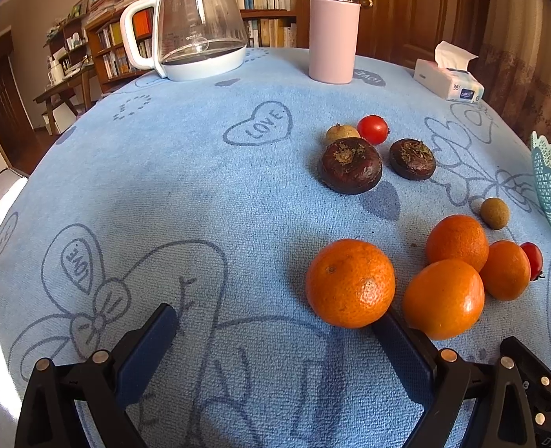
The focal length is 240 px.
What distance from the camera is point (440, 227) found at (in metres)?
0.108

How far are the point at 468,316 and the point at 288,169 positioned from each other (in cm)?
14.3

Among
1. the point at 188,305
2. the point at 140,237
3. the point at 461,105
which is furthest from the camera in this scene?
the point at 461,105

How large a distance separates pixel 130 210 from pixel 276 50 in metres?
0.422

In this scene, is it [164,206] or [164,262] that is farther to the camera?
[164,206]

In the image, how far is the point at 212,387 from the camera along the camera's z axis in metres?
0.083

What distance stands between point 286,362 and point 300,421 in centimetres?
2.8

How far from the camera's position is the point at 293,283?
0.117 m

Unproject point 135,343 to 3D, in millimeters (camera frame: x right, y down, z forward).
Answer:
(-52, 43, 70)

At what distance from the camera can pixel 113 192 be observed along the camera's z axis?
6.22 inches

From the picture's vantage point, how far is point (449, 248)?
0.100 meters

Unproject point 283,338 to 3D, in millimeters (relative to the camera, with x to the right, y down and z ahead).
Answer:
(4, 51, 100)

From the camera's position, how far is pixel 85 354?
84 millimetres

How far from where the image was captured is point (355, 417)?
0.073 m

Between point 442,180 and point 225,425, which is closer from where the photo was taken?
point 225,425

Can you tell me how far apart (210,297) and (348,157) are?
0.116 metres

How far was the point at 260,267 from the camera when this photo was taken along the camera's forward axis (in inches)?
4.83

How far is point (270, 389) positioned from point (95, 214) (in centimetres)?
16.6

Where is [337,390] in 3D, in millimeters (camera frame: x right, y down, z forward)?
(27, 71, 83)

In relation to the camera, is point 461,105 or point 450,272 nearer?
point 450,272

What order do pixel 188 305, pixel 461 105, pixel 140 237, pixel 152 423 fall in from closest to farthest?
pixel 152 423
pixel 188 305
pixel 140 237
pixel 461 105

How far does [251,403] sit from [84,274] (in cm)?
12.4

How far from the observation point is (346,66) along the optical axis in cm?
26.6
